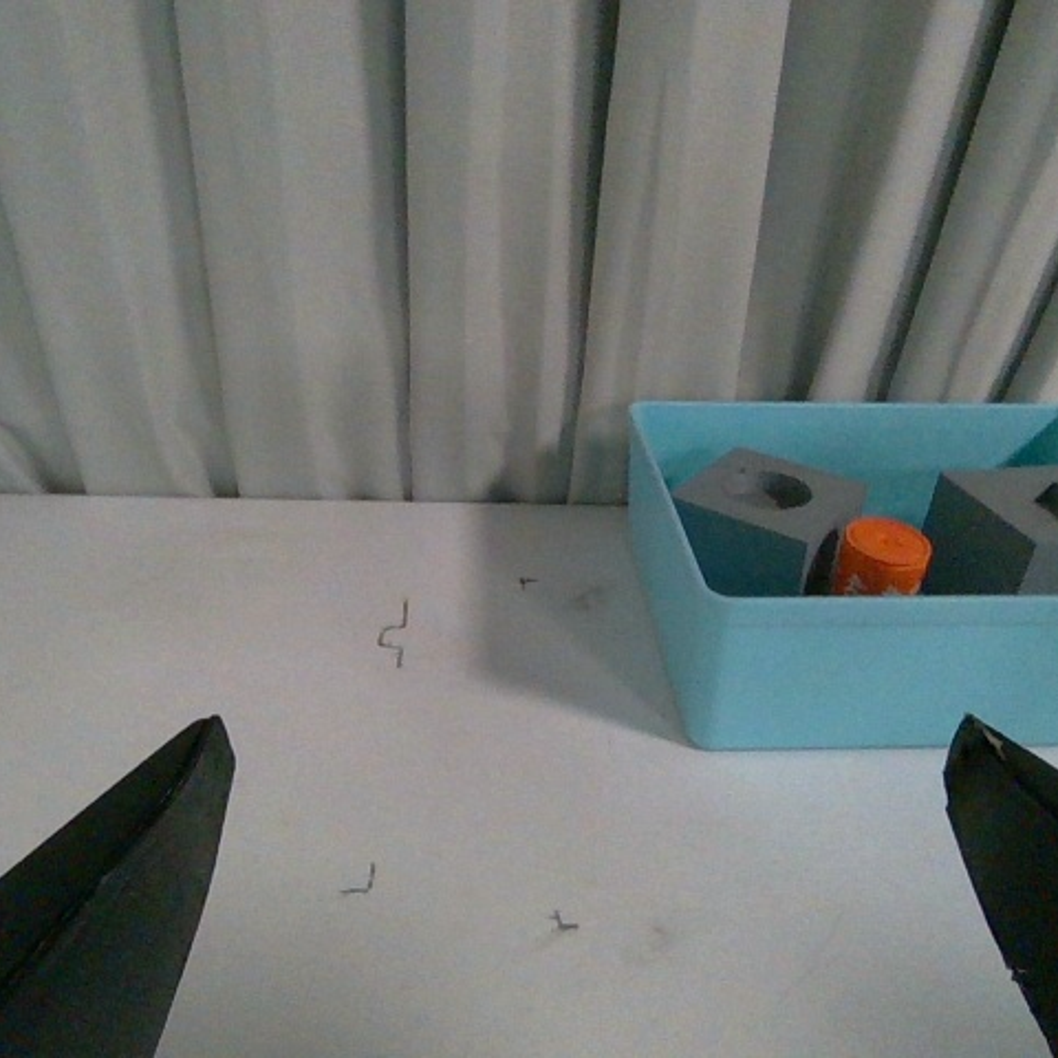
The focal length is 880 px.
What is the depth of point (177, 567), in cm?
60.2
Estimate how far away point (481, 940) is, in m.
0.370
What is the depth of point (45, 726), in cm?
47.5
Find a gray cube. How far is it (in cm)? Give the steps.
Pixel: (763, 516)
Edges: (677, 504), (831, 549)
Apparent size = √((831 − 677)² + (549 − 504)²) = 160 px
True size ≈ 9.0 cm
Depth = focal length × true size ÷ apparent size = 880 × 9.0 ÷ 160 = 49.5 cm
